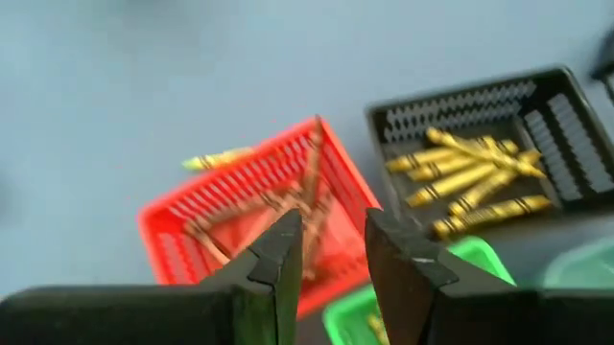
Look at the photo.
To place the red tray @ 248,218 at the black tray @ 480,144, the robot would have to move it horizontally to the right in the image.
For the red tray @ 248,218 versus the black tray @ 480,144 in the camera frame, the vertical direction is down.
